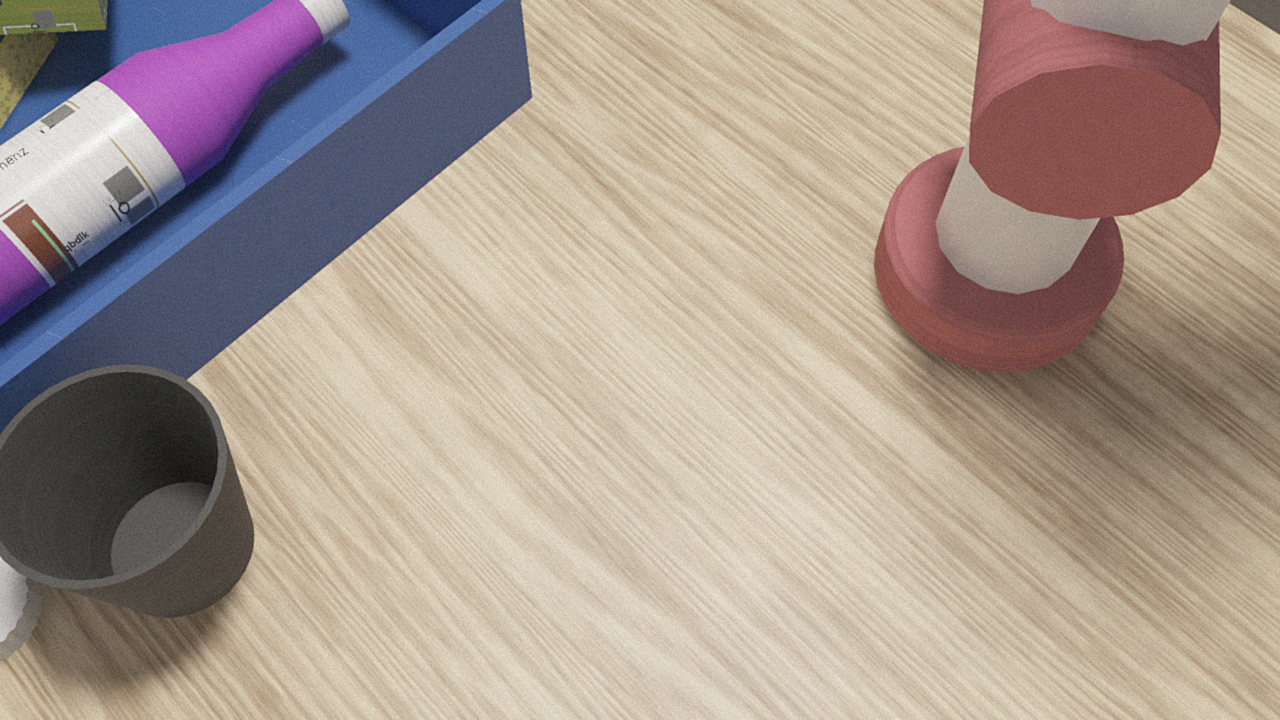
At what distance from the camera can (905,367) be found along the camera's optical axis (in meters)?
0.534

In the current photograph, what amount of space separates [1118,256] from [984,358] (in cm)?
7.4

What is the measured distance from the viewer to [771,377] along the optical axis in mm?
532

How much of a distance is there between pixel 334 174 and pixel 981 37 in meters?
0.276

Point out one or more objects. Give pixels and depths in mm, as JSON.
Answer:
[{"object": "cup", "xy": [124, 493], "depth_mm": 490}]

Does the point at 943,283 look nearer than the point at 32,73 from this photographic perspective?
Yes

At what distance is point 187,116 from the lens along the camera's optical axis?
536mm

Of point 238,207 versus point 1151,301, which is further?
point 1151,301

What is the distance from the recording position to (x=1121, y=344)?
0.540 m

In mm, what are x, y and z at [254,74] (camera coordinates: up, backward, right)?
(136, -562, -183)

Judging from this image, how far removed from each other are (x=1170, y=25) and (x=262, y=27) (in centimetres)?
40.1

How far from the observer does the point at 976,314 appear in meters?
0.507

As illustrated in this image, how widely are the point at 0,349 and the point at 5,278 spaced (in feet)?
0.146

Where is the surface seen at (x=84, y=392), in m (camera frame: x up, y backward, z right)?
(-0.012, -0.445, -0.209)

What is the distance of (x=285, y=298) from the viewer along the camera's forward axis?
550 mm

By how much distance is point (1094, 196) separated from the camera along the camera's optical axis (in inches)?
16.76

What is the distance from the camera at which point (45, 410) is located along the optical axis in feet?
1.440
